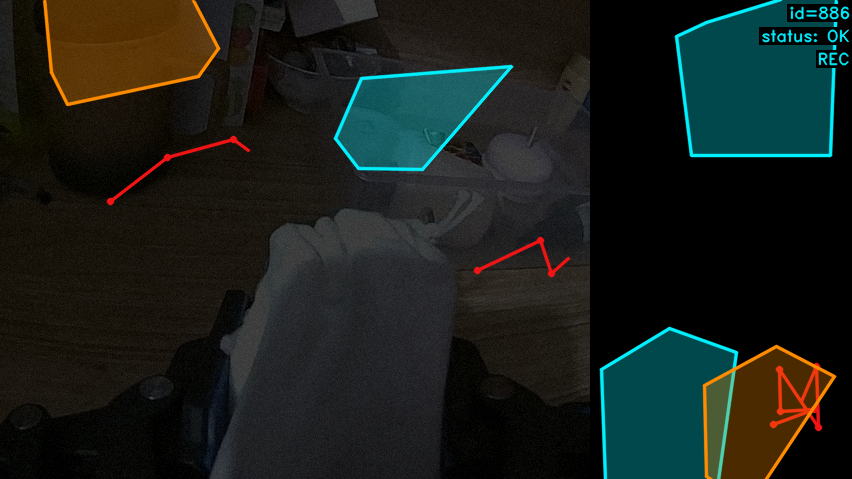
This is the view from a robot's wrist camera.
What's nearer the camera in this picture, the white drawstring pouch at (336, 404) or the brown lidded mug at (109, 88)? The white drawstring pouch.
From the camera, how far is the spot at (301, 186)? Approximately 30.6 cm.
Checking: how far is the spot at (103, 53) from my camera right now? Approximately 19.6 cm.
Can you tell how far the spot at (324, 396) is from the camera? Approximately 7.9 cm.
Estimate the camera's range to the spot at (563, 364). Approximately 22.6 cm.
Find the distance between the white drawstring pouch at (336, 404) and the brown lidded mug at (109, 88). Approximately 20.0 cm.
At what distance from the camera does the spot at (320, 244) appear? Approximately 9.6 cm.
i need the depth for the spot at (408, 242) Approximately 10.2 cm.
